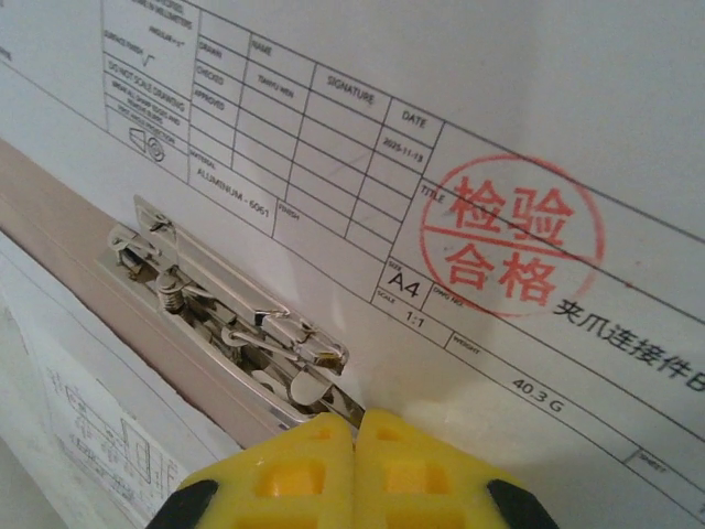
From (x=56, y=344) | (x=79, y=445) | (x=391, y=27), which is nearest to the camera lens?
(x=391, y=27)

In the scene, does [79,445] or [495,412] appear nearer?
[495,412]

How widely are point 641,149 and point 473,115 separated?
2.0 centimetres

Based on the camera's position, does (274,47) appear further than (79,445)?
No

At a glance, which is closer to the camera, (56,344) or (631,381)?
(631,381)

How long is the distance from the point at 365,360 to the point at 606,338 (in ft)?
0.141

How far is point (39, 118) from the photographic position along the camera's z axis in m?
0.124

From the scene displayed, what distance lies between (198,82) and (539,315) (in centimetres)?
7.3

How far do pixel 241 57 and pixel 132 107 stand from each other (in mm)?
37

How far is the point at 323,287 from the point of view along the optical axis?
8.5cm

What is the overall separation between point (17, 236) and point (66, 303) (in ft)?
0.121

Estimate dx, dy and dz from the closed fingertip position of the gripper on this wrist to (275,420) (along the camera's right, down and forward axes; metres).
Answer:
(-0.021, 0.004, 0.021)

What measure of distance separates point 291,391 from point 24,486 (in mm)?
744

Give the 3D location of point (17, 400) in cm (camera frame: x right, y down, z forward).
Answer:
(-28.4, 11.2, 36.3)

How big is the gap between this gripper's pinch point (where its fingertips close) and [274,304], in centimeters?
3.3

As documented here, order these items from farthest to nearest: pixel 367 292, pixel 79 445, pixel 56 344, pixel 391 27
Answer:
pixel 79 445
pixel 56 344
pixel 367 292
pixel 391 27

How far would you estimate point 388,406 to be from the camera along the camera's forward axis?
8.8 centimetres

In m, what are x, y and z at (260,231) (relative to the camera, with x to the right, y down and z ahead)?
(-0.019, -0.007, 0.089)

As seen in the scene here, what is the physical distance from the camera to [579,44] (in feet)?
0.157

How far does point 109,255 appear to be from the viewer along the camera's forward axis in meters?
0.130

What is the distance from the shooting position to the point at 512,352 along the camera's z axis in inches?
2.70

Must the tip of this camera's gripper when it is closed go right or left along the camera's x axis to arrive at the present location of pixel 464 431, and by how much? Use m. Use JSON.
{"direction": "right", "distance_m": 0.020}

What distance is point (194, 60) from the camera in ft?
0.265

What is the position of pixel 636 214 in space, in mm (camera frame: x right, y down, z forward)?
(34, -6, 52)

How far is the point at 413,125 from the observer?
2.44 inches

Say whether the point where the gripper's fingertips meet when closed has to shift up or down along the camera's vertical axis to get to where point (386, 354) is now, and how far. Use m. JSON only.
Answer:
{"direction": "up", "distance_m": 0.020}

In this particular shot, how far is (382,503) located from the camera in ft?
0.190
